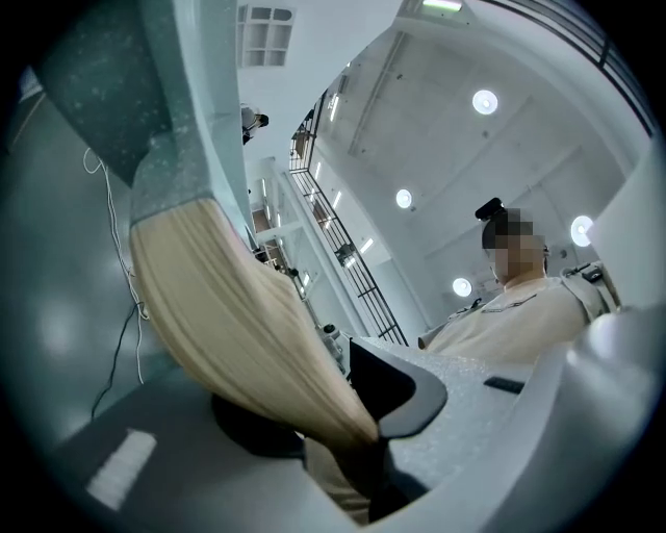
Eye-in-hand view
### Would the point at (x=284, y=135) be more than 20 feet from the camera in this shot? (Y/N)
N

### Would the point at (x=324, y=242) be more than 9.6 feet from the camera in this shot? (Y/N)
Y

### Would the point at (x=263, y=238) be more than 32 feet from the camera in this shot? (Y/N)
N

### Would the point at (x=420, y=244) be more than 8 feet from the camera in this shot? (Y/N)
Y

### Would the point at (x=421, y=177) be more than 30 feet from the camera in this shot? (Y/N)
N

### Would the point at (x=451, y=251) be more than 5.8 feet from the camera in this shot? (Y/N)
Y

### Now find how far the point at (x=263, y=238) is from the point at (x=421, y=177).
Somewhere around 16.5 feet.

